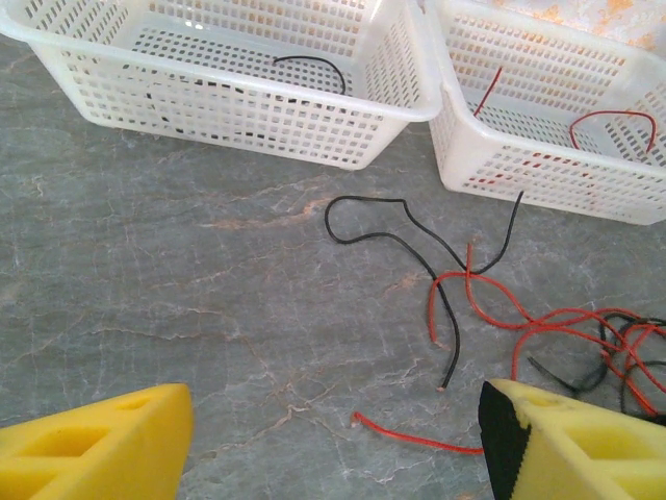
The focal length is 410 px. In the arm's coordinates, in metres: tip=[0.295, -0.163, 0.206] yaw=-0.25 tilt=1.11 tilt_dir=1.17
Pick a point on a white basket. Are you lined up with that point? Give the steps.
White basket: at (177, 68)
Where the gripper would land if lowered straight down: (244, 493)
Gap right in the picture ≈ -0.090 m
Gap up in the picture ≈ 0.247 m
Picture right, in the arm's axes = (cos(yaw), sin(yaw)) = (cos(-0.25), sin(-0.25)) = (0.969, -0.247)
Picture up, in the arm's axes = (-sin(yaw), cos(yaw)) = (0.247, 0.969)
Move = gap right × picture right + gap up × picture up = -0.090 × (0.969, -0.247) + 0.247 × (0.247, 0.969) = (-0.026, 0.262) m
New position = tip + move = (0.295, -0.163) + (-0.026, 0.262) = (0.269, 0.099) m
Length of the move = √((-0.026)² + 0.262²) = 0.263 m
Lined up (within 0.02 m)? 0.263 ≥ 0.02, so no
